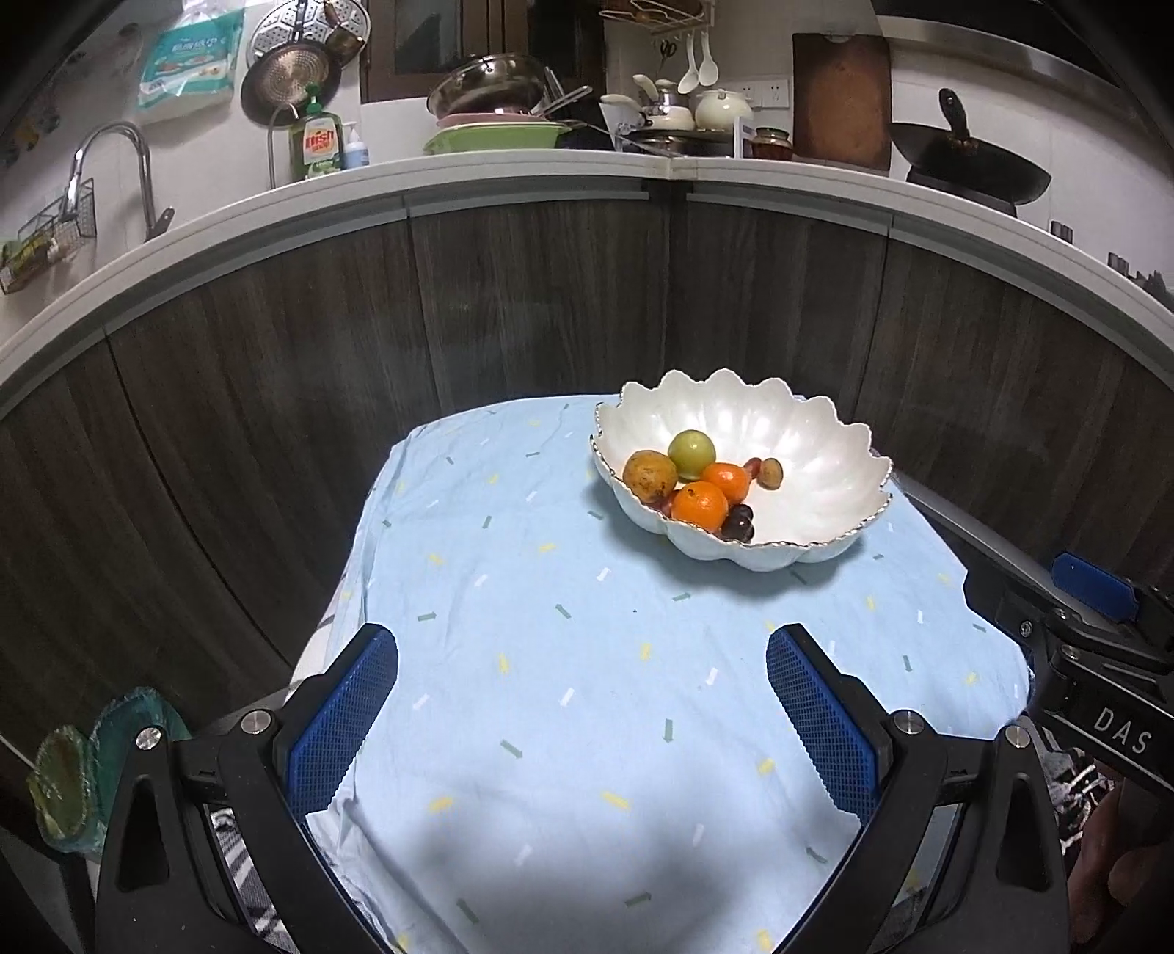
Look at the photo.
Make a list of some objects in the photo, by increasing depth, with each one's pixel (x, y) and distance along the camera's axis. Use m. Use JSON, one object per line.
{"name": "orange fruit", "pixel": [703, 505], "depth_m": 0.346}
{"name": "dark red grape", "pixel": [739, 528], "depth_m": 0.347}
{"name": "orange fruit", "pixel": [734, 481], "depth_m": 0.371}
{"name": "brown yellow fruit", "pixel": [651, 475], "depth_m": 0.375}
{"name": "white scalloped bowl", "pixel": [832, 489], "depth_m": 0.398}
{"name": "green fruit", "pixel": [692, 450], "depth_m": 0.411}

